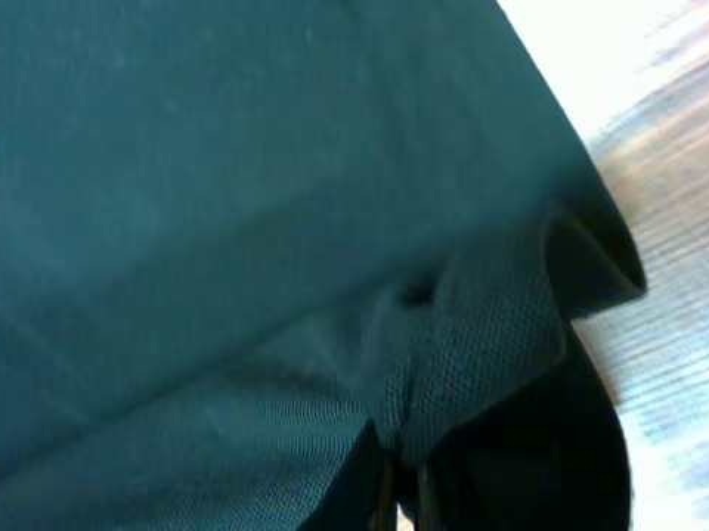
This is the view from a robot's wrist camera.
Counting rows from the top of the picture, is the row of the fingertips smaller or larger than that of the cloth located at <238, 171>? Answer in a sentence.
The row number is larger for the fingertips.
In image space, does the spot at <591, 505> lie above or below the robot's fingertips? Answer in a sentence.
The spot at <591, 505> appears below the robot's fingertips in the shot.
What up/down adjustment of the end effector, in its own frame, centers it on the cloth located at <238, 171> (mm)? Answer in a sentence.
The up/down offset of the cloth located at <238, 171> from the tool axis, in the gripper's frame, is 33 mm up.
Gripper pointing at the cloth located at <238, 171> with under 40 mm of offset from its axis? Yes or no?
no
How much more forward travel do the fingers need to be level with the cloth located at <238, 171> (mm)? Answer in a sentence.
Along the gripper's pointing direction, the cloth located at <238, 171> lies ahead of the fingertips by 86 mm.
